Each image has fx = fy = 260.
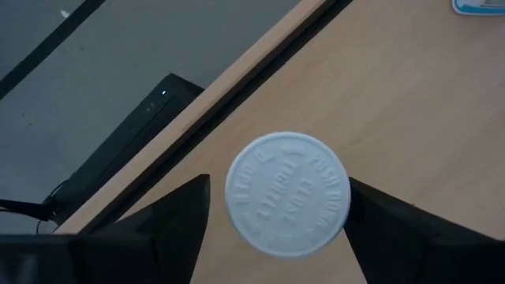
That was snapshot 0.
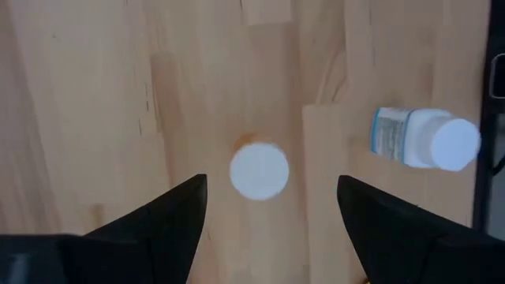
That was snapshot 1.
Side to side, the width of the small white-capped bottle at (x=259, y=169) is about 47 millimeters.
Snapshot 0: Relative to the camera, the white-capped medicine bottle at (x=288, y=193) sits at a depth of 80 millimeters.
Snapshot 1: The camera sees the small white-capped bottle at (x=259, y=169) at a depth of 194 millimeters.
